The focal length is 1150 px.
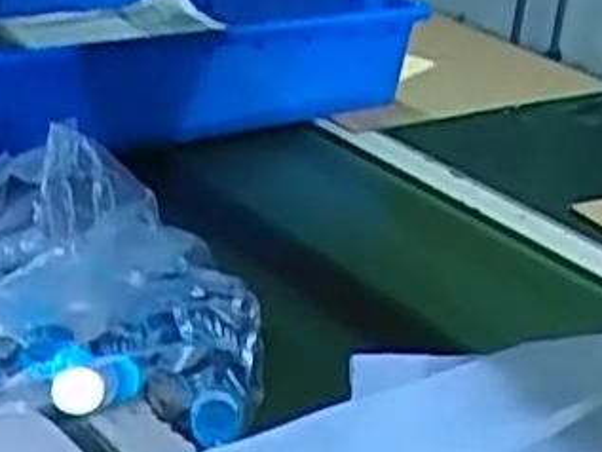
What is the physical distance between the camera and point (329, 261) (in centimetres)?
92.5

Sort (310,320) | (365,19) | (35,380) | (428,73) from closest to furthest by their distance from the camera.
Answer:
(35,380) < (310,320) < (365,19) < (428,73)

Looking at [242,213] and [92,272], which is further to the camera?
[242,213]

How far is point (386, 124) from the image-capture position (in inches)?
46.25

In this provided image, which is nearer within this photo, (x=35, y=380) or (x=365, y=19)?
(x=35, y=380)

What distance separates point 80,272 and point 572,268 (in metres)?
0.422

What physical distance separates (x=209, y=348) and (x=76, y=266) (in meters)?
0.102

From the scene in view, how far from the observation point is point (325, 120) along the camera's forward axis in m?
1.194

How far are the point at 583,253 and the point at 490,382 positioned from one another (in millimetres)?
327

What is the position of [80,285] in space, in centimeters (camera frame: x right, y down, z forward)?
(-14.0, 3.8, 73.4)

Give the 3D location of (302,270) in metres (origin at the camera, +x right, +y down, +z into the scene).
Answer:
(0.002, 0.037, 0.940)

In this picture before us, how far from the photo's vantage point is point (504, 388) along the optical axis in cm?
66.1

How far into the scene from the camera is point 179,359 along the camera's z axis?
69.7 cm

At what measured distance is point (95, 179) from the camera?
763 millimetres

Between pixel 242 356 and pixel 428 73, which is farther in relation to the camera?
pixel 428 73

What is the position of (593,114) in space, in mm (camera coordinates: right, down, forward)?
(323, -122, 1263)

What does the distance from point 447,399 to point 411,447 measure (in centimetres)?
4.0

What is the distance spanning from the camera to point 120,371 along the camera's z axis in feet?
2.271

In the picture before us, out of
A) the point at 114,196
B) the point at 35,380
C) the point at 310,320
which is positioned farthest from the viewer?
the point at 310,320

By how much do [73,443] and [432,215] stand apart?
0.457 metres

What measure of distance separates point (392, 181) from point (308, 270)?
0.187 m

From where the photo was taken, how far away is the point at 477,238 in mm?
985

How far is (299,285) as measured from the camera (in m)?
0.943
